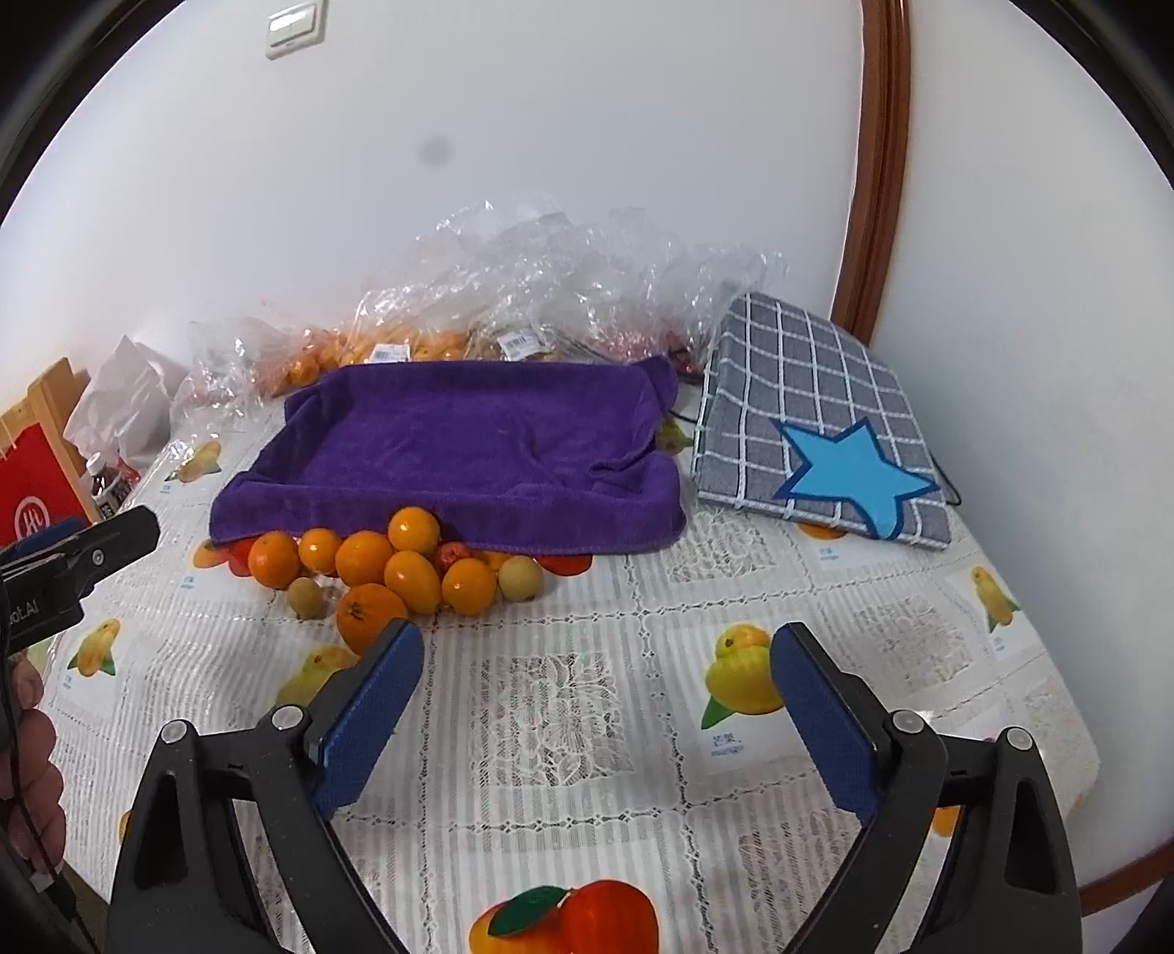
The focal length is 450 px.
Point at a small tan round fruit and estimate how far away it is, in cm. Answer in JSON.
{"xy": [519, 577], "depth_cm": 25.8}
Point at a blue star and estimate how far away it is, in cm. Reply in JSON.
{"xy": [845, 465], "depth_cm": 35.0}
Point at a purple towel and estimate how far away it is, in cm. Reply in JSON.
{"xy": [540, 459], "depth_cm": 36.5}
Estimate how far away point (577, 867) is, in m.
0.153
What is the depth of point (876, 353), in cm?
56.7
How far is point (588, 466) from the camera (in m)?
0.358
